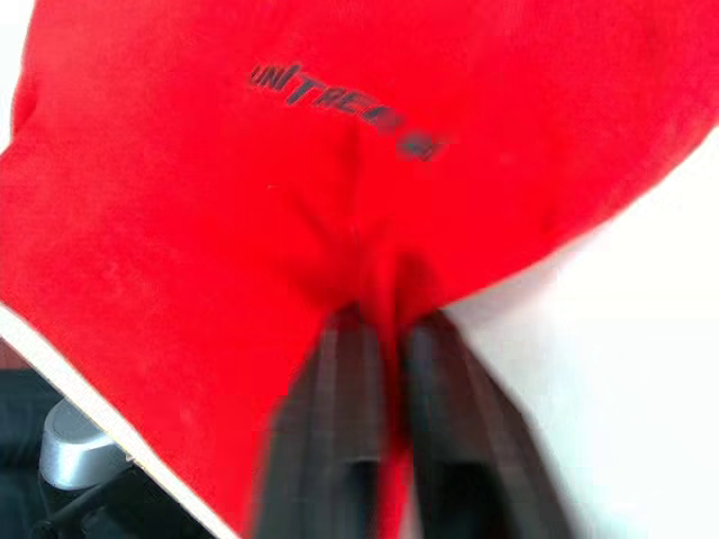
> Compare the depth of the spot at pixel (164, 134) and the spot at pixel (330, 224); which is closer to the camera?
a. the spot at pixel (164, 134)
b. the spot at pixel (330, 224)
b. the spot at pixel (330, 224)
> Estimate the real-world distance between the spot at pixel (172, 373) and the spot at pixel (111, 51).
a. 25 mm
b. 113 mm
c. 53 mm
b. 113 mm
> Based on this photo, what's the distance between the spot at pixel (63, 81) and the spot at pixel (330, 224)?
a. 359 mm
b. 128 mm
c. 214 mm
b. 128 mm
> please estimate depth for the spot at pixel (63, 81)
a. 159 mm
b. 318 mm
a. 159 mm
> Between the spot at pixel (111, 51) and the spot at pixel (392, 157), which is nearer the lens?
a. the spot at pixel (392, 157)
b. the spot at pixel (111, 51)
a. the spot at pixel (392, 157)
